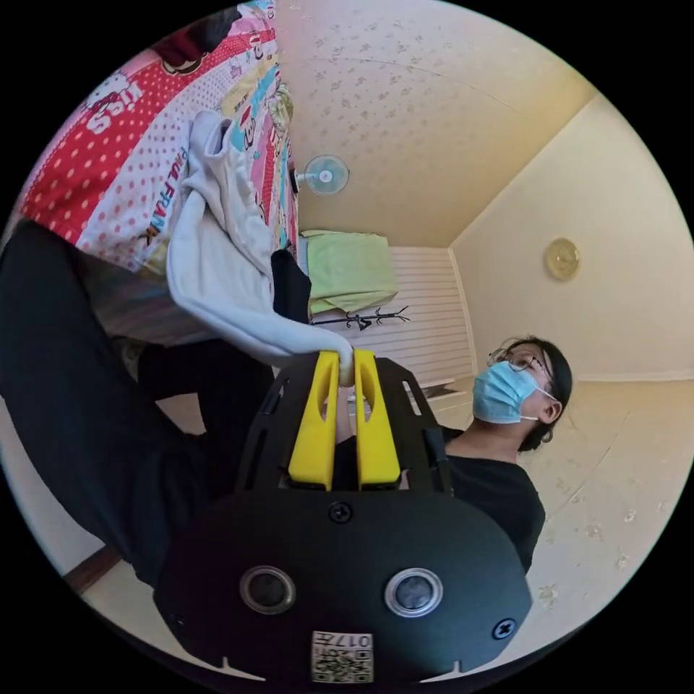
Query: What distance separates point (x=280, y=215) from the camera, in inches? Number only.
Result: 40.0
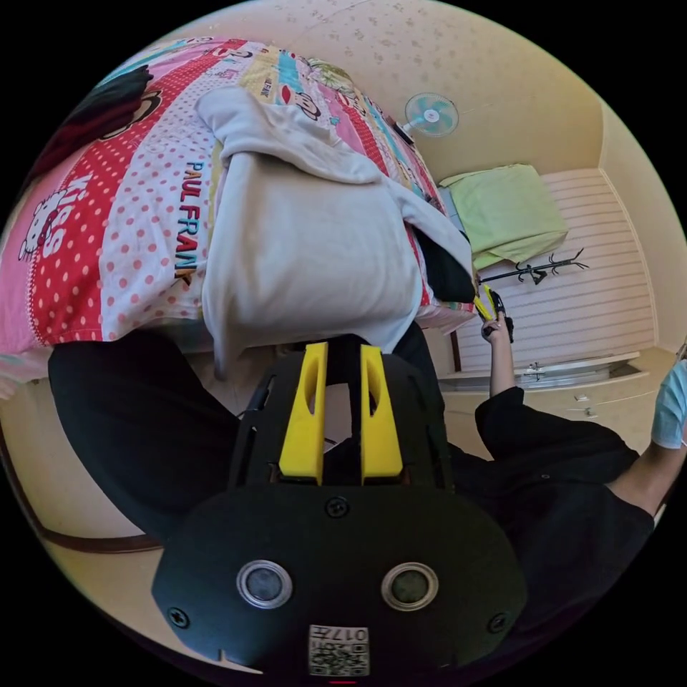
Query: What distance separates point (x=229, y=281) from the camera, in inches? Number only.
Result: 8.2
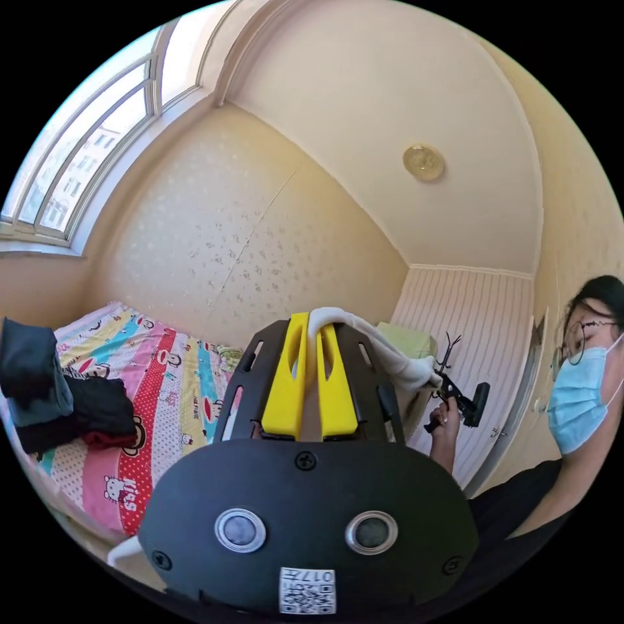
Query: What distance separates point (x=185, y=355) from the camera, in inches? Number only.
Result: 50.9
